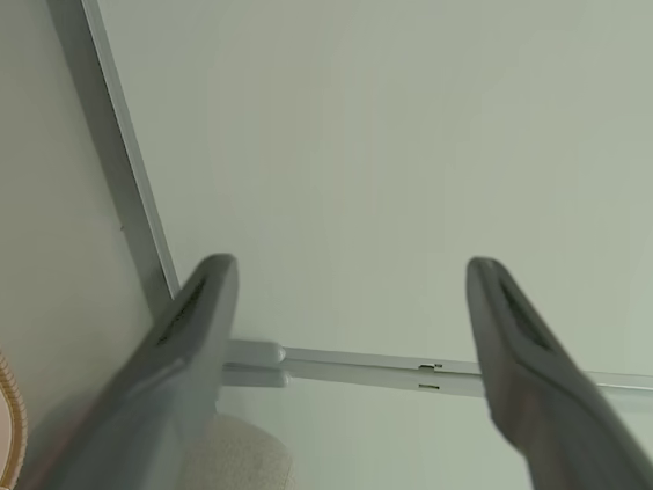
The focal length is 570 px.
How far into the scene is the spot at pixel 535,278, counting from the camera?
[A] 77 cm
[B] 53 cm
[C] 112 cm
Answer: A
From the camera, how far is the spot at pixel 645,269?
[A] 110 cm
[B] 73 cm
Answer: B
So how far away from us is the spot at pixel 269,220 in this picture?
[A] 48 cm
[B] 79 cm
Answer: B
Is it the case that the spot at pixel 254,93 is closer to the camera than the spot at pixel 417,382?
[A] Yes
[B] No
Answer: A
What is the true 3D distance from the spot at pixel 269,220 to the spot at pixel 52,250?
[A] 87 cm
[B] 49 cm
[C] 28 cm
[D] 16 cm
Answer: C
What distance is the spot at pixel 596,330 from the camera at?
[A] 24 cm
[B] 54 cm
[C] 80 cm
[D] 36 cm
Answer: C
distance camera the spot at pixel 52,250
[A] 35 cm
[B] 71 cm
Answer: B
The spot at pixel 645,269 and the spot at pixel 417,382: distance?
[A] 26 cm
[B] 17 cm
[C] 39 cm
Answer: C
